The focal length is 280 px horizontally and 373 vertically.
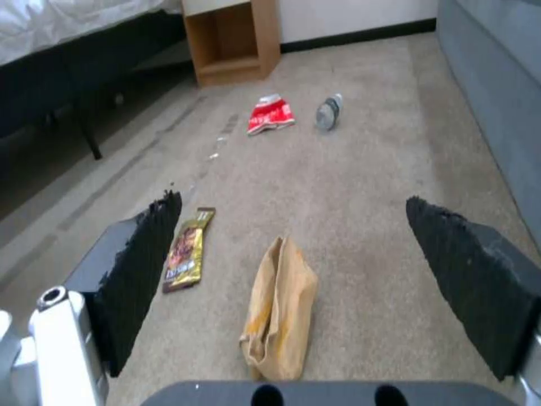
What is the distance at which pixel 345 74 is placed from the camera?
1.21 meters

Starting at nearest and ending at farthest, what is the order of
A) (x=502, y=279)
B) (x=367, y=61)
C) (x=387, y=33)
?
(x=502, y=279) < (x=367, y=61) < (x=387, y=33)

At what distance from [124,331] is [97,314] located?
0.034 ft

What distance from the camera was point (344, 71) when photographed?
1.24 m

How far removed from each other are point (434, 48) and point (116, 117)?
1.58m

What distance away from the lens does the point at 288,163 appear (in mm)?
775

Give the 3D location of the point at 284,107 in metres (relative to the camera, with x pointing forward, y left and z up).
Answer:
(0.976, -0.048, 0.257)

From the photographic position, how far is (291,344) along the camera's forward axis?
14.80 inches

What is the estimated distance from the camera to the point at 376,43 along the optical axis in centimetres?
146.6

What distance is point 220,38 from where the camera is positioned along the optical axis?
1687 mm

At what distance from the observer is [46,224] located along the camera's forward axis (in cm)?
80.6

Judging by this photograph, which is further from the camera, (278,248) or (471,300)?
(278,248)

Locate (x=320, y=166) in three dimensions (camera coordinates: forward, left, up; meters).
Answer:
(0.734, -0.131, 0.074)

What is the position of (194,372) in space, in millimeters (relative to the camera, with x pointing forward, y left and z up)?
(412, 116, -192)

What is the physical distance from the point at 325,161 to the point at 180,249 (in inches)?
16.18

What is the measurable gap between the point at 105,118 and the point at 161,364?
4.508 ft

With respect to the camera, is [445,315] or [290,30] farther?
[290,30]

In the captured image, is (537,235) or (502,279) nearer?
(502,279)

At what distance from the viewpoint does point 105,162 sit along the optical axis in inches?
41.40

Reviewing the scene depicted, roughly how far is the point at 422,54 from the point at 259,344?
1244mm

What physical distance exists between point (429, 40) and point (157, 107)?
4.517 feet

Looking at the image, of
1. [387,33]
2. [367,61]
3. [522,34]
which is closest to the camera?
[522,34]

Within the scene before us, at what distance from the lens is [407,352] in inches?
14.62
